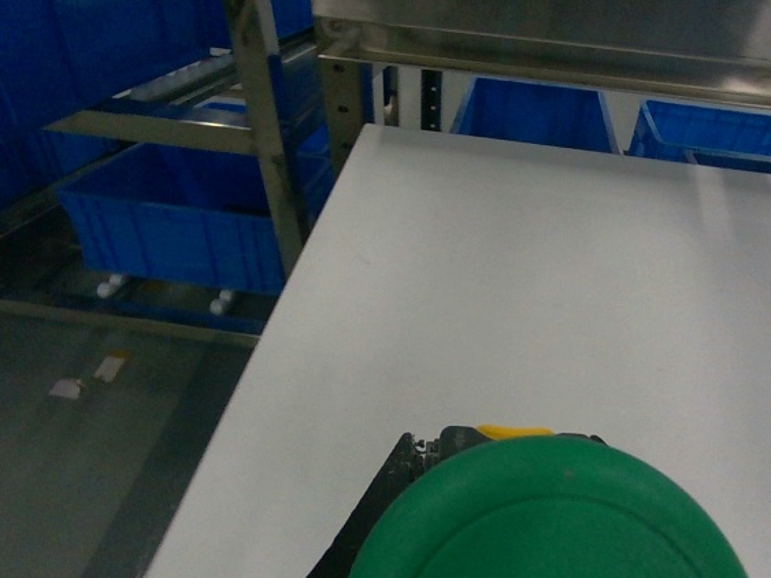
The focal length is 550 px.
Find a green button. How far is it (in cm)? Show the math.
Pixel: (548, 551)
Edge pixels: (364, 540), (727, 540)
Apparent span = 727 - 364 = 363 px
Real span: about 4.6 cm
Depth = focal length * real span / apparent span = 550 * 4.6 / 363 = 7.0 cm
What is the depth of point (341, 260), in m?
0.421
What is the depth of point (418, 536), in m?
0.069
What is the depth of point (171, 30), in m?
0.790
